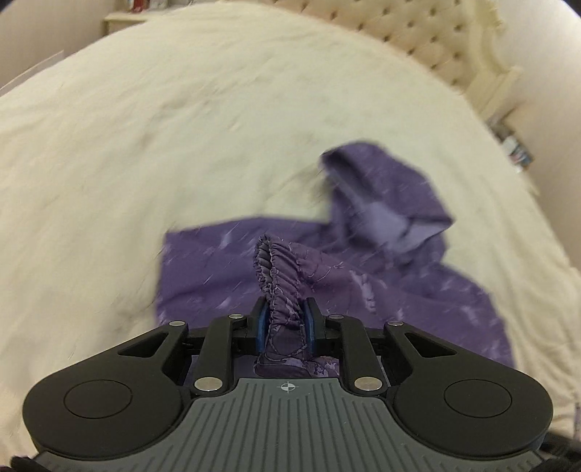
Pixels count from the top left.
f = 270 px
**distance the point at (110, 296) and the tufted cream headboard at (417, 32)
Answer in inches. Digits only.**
61.9

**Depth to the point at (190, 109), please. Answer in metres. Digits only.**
0.351

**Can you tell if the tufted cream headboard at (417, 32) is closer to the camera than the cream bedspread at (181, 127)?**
No

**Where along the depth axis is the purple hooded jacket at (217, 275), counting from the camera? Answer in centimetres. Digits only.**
23.9

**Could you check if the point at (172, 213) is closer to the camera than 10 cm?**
No

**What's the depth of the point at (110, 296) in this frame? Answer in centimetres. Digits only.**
20.0

